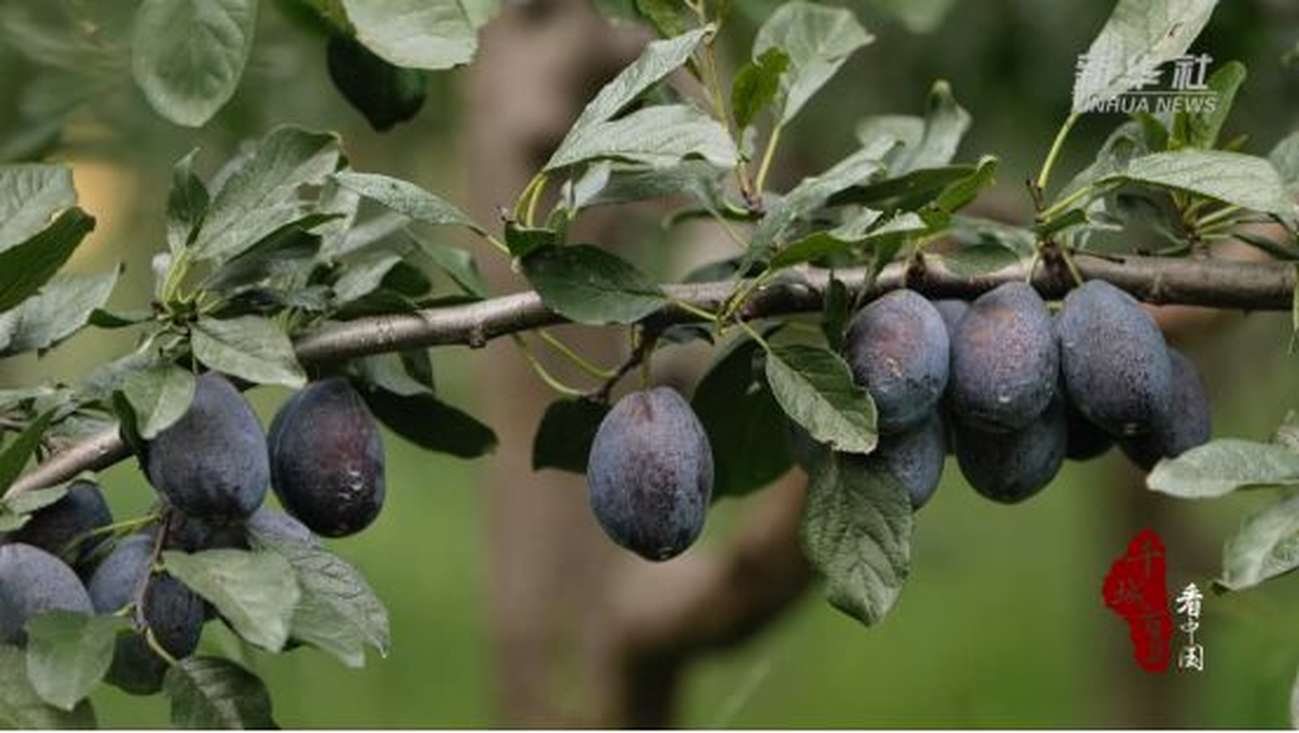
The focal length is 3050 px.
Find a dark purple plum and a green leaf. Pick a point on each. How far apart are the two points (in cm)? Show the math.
Dark purple plum: pixel (651, 473), depth: about 86.2 cm
Green leaf: pixel (649, 139), depth: about 83.5 cm
Offset in the image plane: about 9.2 cm
Depth offset = 86.2 - 83.5 = 2.7 cm
Straight-line distance = sqrt(offset in the image plane^2 + depth offset^2) = sqrt(9.2^2 + 2.7^2) = 9.6 cm
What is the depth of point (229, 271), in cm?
88.2
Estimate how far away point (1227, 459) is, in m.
0.816
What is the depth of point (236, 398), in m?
0.854
